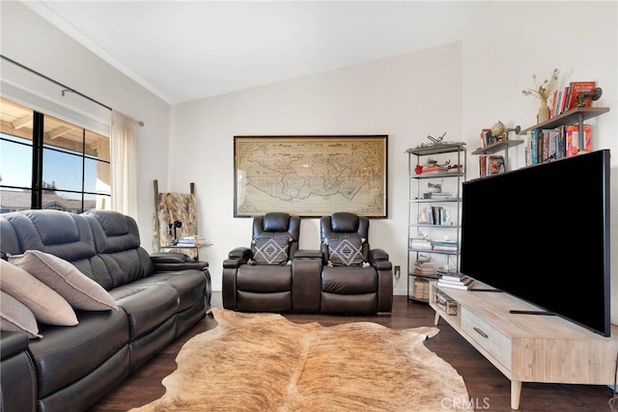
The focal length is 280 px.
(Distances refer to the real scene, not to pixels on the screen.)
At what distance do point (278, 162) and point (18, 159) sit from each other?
8.46 feet

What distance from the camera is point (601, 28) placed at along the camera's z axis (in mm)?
1882

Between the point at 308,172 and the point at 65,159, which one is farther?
the point at 308,172

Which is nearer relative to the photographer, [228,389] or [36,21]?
[228,389]

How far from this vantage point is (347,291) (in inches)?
116

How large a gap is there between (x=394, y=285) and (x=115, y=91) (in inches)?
164

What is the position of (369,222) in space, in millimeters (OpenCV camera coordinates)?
(812, 221, 3783)

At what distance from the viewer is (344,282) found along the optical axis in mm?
2949

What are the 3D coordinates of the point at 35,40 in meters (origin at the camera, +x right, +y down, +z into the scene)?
(-2.23, -1.35, 2.29)

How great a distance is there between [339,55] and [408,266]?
2884mm

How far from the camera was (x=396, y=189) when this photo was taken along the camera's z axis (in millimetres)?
3889

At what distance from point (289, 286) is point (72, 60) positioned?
3.02 m

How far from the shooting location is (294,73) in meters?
3.90

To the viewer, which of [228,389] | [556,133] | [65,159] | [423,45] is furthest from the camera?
[423,45]

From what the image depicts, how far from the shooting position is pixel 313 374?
181cm

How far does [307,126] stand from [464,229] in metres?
2.40

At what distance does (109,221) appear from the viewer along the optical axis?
2.56 metres

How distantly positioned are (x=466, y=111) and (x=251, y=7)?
2.89m

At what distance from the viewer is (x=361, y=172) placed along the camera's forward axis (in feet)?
12.8

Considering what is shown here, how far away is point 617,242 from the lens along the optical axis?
5.78 feet

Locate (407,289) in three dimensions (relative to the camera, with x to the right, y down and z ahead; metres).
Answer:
(1.26, 1.07, 3.58)

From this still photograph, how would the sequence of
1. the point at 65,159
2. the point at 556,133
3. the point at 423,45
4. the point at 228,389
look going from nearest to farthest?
the point at 228,389
the point at 556,133
the point at 65,159
the point at 423,45

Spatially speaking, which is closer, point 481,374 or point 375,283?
point 481,374
